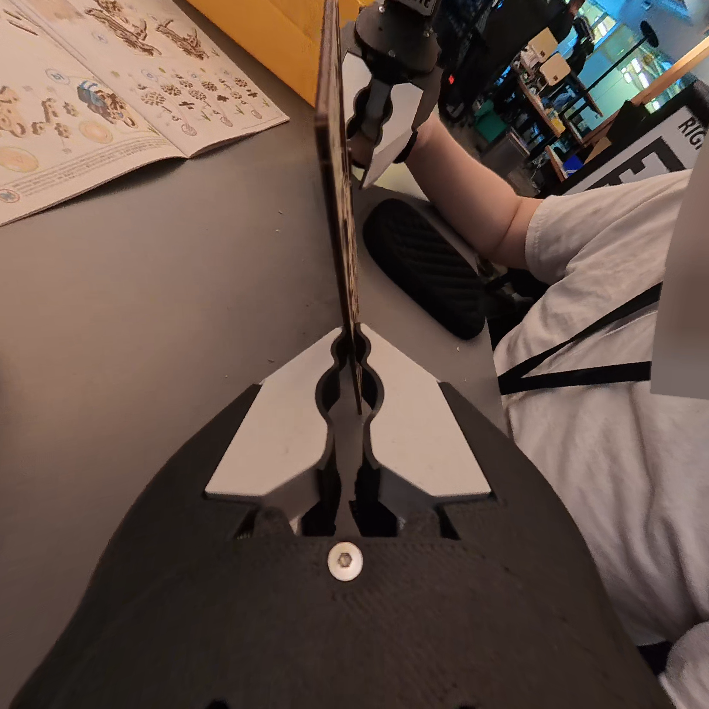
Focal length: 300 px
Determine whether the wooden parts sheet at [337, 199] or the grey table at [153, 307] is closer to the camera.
wooden parts sheet
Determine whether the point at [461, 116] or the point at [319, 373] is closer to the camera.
point at [319, 373]
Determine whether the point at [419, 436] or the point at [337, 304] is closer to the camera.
point at [419, 436]
